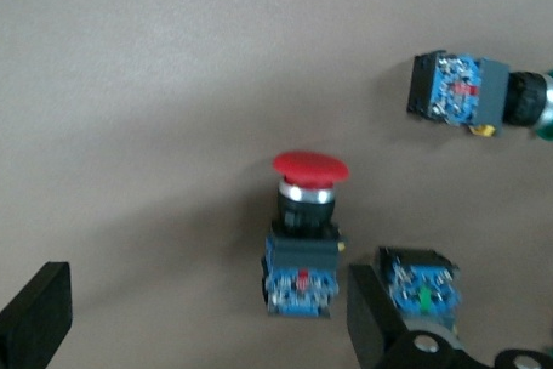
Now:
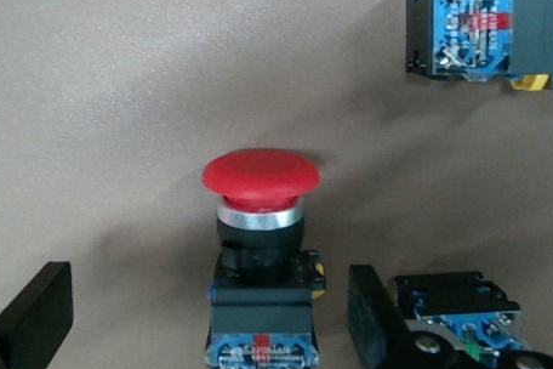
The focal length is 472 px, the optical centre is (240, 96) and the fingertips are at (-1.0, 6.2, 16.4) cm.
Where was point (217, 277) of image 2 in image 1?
[276, 231]
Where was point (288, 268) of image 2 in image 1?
[321, 231]
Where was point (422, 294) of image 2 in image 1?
[398, 256]
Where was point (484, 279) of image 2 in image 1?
[438, 254]
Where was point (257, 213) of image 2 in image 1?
[310, 190]
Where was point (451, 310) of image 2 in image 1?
[416, 264]
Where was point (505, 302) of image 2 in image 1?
[450, 266]
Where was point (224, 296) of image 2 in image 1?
[282, 243]
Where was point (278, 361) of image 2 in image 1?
[312, 289]
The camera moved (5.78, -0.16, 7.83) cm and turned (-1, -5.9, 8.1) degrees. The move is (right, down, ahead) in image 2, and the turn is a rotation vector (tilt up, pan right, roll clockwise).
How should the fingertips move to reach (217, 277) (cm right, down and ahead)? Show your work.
In image 1: (276, 231)
Lens distortion: small
With the camera's turn undone = (276, 231) rotated by (1, 5.9, -8.1) degrees = (343, 214)
Shift in x = 343 − 217 = 126 px
Pixels from centre = 343 − 240 = 103 px
Depth = (focal length × move right − pixels from centre × move ahead) ÷ shift = (472 × 5.78 − 103 × 7.83) ÷ 126 = (2728.16 − 806.49) ÷ 126 = 1921.67 ÷ 126 = 15.3 cm
Right of the camera = (x − centre x) × depth ÷ focal length = (217 − 240) × 15.3 ÷ 472 = -0.7 cm
Down from the camera = (y − centre y) × depth ÷ focal length = (277 − 96) × 15.3 ÷ 472 = 5.9 cm
Offset = (right, down, depth) − fingertips = (-0.7, 5.9, 15.3) − (-1.0, 6.2, 16.4) = (0.3, -0.3, -1.1) cm
Would closing now pinch that exact spot? yes
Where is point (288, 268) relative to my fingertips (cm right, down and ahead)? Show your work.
In image 1: (321, 231)
Lens distortion: small
With the camera's turn undone = (321, 231) rotated by (1, 5.9, -8.1) degrees = (390, 209)
Shift in x = 390 − 288 = 102 px
Pixels from centre = 390 − 240 = 150 px
Depth = (focal length × move right − pixels from centre × move ahead) ÷ shift = (472 × 5.78 − 150 × 7.83) ÷ 102 = (2728.16 − 1174.5) ÷ 102 = 1553.66 ÷ 102 = 15.2 cm
Right of the camera = (x − centre x) × depth ÷ focal length = (288 − 240) × 15.2 ÷ 472 = 1.5 cm
Down from the camera = (y − centre y) × depth ÷ focal length = (268 − 96) × 15.2 ÷ 472 = 5.5 cm
Offset = (right, down, depth) − fingertips = (1.5, 5.5, 15.2) − (-1.0, 6.2, 16.4) = (2.5, -0.7, -1.2) cm
Would closing now pinch that exact spot? maybe
